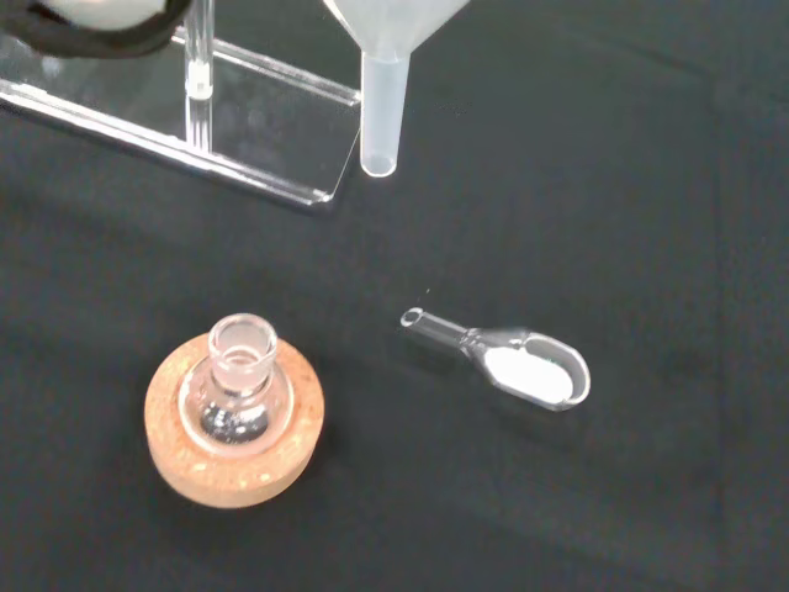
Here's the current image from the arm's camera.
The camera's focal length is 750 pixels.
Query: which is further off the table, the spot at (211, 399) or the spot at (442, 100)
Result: The spot at (211, 399).
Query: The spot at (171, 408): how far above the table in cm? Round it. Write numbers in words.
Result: Three centimetres.
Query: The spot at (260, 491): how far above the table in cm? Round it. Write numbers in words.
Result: Two centimetres.
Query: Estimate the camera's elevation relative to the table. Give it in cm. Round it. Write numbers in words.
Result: Thirty-five centimetres.
